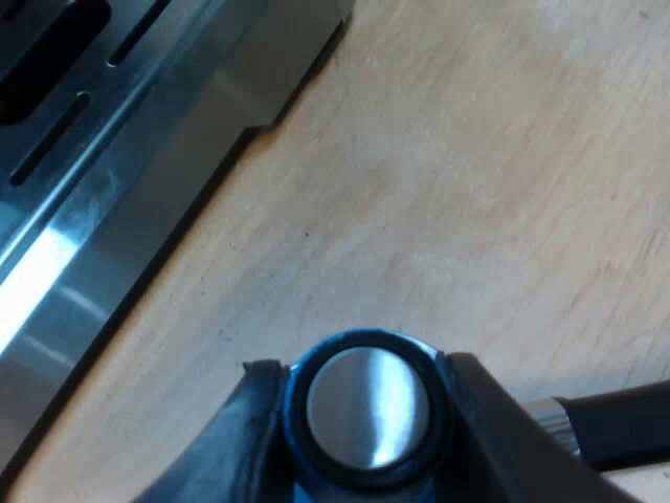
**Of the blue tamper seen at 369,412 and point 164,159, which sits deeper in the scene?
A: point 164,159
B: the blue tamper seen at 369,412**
A

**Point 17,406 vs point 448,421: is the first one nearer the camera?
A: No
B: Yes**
A

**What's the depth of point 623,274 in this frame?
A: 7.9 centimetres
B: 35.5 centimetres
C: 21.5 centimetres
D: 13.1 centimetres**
C

